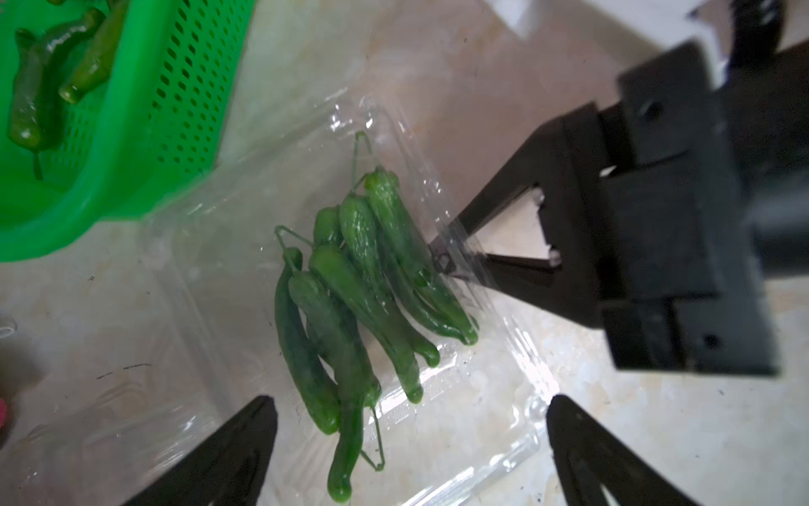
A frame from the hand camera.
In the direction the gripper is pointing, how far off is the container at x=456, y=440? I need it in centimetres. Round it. 6 cm
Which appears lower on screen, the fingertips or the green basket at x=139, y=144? the fingertips
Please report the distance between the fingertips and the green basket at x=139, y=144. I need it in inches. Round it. 7 in
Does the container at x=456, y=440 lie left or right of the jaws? right
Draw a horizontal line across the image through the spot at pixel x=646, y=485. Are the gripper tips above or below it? above
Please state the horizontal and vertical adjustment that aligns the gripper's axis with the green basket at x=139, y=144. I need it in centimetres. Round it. left: 14 cm and up: 7 cm
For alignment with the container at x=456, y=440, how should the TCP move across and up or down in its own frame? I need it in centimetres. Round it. right: 4 cm and down: 11 cm
